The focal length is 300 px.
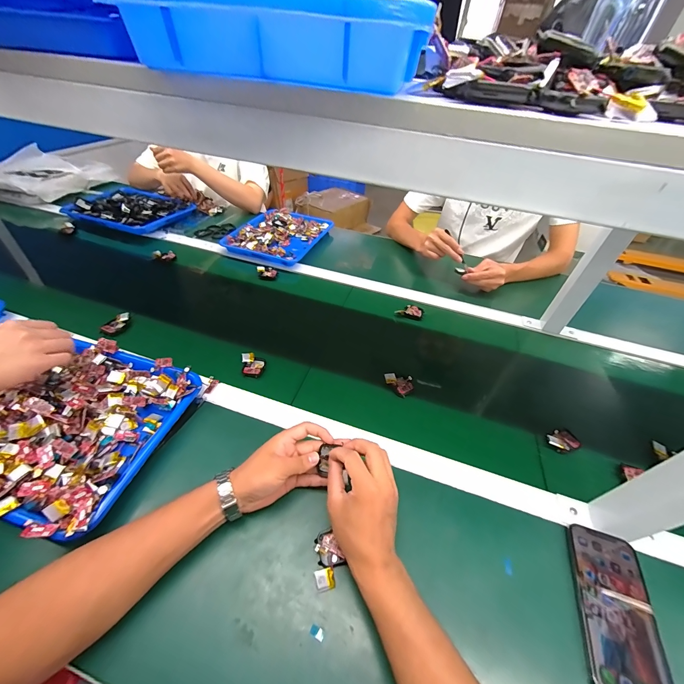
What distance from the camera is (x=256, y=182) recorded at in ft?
3.435

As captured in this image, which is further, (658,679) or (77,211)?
(77,211)

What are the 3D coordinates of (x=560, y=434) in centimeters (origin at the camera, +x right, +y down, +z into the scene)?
(36.0, 15.3, 49.2)

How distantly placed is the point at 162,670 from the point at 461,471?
16.56 inches

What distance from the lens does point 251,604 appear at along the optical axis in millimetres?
322

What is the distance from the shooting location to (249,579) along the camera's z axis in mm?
334

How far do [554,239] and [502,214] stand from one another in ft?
0.519

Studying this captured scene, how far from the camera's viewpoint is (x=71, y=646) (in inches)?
10.58

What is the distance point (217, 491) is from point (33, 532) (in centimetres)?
19.0

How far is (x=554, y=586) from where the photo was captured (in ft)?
1.149

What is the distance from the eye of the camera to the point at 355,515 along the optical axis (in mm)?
311

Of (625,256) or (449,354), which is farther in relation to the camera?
(625,256)

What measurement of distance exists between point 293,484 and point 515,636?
29.1cm

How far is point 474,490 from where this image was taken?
1.389 ft

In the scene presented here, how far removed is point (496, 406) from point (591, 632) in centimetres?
57.1

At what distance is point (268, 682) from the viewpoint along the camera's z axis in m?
0.286

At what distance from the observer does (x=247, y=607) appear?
0.320 meters

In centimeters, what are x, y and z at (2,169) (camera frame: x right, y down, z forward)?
(-109.5, -55.5, 96.4)

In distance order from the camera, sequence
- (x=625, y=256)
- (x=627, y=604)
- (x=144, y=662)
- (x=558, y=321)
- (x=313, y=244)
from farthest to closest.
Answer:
(x=625, y=256) → (x=313, y=244) → (x=558, y=321) → (x=627, y=604) → (x=144, y=662)

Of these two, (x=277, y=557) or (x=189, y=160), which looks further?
(x=189, y=160)

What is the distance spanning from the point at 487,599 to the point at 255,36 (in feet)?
1.840

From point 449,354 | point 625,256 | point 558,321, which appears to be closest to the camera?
point 558,321

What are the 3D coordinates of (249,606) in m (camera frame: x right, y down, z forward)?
(-0.099, 0.283, 0.321)
